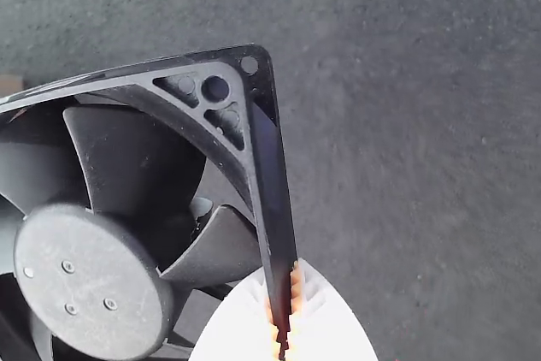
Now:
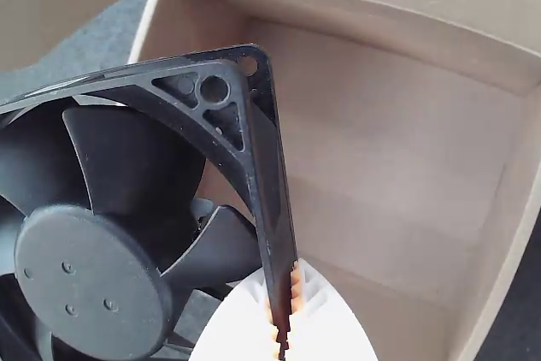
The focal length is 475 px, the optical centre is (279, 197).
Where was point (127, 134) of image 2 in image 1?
moved
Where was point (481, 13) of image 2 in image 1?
out of view
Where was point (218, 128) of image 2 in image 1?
moved
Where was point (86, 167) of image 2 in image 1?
moved
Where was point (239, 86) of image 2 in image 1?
moved
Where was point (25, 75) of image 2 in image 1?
out of view
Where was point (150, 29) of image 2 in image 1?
out of view
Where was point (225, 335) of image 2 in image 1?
moved
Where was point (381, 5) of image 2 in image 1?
out of view
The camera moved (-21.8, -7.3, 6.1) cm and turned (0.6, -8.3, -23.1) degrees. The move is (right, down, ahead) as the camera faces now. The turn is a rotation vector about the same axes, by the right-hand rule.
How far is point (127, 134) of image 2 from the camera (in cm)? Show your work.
In image 1: it moved, so can't triangulate
Estimated depth ≈ 12.2 cm
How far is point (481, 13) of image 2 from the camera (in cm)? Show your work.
In image 1: out of view, so can't triangulate
Estimated depth ≈ 13.1 cm
